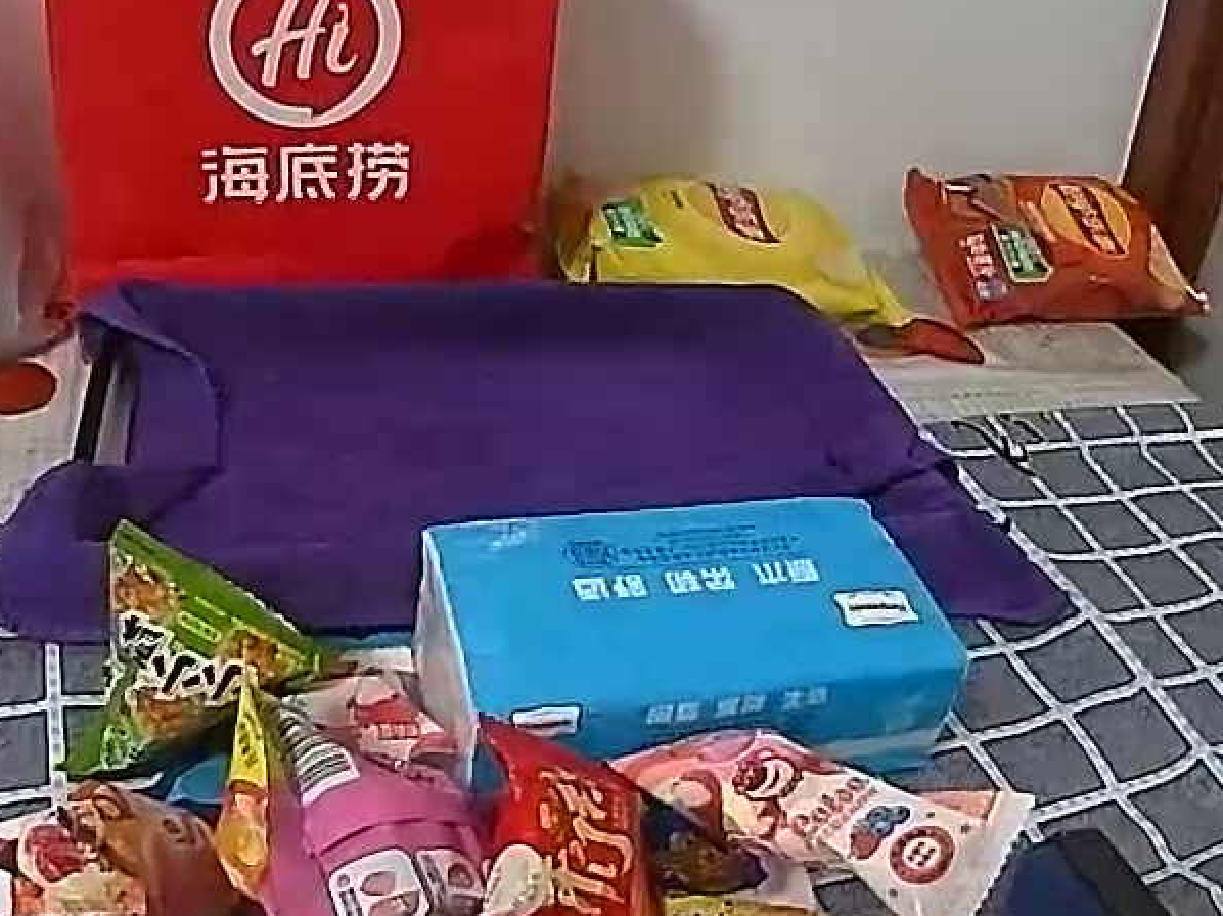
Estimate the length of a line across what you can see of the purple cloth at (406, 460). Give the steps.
True span ≈ 34.8 cm
Opposite edges: (71, 464), (946, 455)
Span in pixels = sqrt((946 - 71)^2 + (464 - 455)^2) = 875 px
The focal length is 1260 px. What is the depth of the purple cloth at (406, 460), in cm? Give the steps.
Depth = focal length * true span / span in pixels = 1260 * 34.8 / 875 = 50.1 cm
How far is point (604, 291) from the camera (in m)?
0.602
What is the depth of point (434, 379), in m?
0.575
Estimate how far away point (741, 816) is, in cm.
29.9
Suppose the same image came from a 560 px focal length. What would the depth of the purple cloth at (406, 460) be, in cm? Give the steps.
Depth = focal length * true span / span in pixels = 560 * 34.8 / 875 = 22.3 cm
